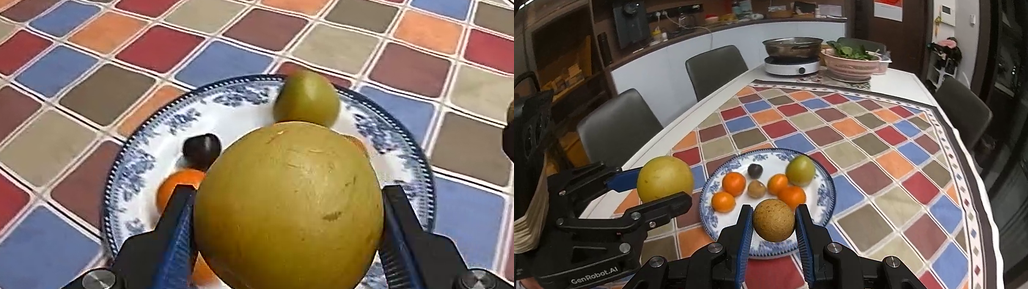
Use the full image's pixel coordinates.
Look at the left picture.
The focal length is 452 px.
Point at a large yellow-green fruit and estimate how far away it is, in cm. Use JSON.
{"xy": [290, 218], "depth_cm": 9.1}
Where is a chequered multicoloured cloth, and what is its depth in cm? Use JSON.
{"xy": [366, 15], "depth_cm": 48.1}
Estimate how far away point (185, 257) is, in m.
0.10
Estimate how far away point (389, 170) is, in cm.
30.3
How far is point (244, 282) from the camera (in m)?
0.10
